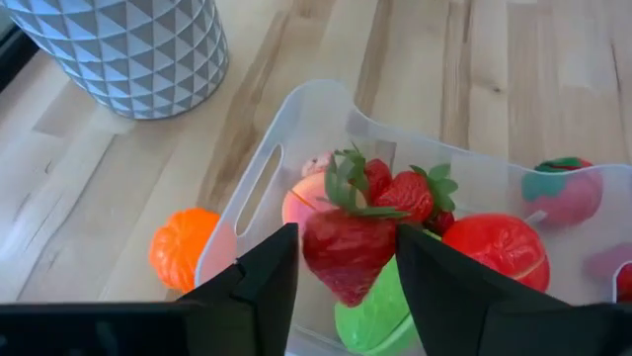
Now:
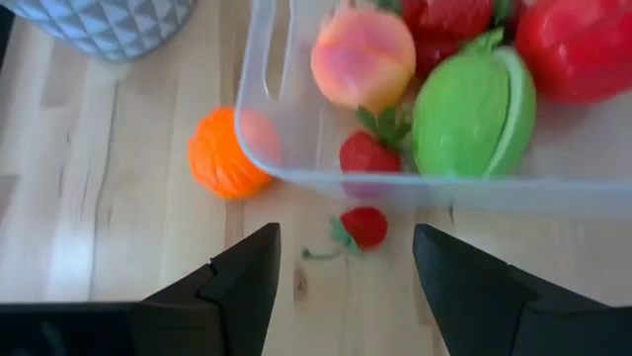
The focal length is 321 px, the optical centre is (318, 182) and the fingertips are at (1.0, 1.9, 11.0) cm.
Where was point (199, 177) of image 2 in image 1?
[154, 263]
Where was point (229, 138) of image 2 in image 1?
[192, 241]
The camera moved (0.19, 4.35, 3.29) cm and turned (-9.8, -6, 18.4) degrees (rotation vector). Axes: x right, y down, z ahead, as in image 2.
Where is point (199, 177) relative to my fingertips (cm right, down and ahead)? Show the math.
In image 1: (154, 263)
Lens distortion: small
Without the rotation = (154, 263) rotated by (9.8, 6, -18.4) degrees = (222, 244)
Parallax in y = 244 − 177 = 67 px
Pixels from centre = 244 − 182 = 62 px
Depth = (focal length × move down − pixels from centre × move ahead) / parallax = (321 × 4.35 − 62 × 3.29) / 67 = (1396.35 − 203.98) / 67 = 1192.37 / 67 = 17.8 cm
Right of the camera = (x − centre x) × depth / focal length = (199 − 318) × 17.8 / 321 = -6.6 cm
Down from the camera = (y − centre y) × depth / focal length = (177 − 182) × 17.8 / 321 = -0.3 cm
From the fingertips = (right, down, depth) − fingertips = (-6.6, -0.3, 17.8) − (1.0, 1.9, 11.0) = (-7.6, -2.2, 6.8) cm
Would closing now pinch that exact spot? no
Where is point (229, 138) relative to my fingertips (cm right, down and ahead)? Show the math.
In image 1: (192, 241)
Lens distortion: small
Without the rotation = (192, 241) rotated by (9.8, 6, -18.4) degrees = (246, 215)
Parallax in y = 215 − 138 = 77 px
Pixels from centre = 215 − 182 = 33 px
Depth = (focal length × move down − pixels from centre × move ahead) / parallax = (321 × 4.35 − 33 × 3.29) / 77 = (1396.35 − 108.57) / 77 = 1287.78 / 77 = 16.7 cm
Right of the camera = (x − centre x) × depth / focal length = (229 − 318) × 16.7 / 321 = -4.6 cm
Down from the camera = (y − centre y) × depth / focal length = (138 − 182) × 16.7 / 321 = -2.3 cm
From the fingertips = (right, down, depth) − fingertips = (-4.6, -2.3, 16.7) − (1.0, 1.9, 11.0) = (-5.6, -4.2, 5.7) cm
Would closing now pinch that exact spot? no
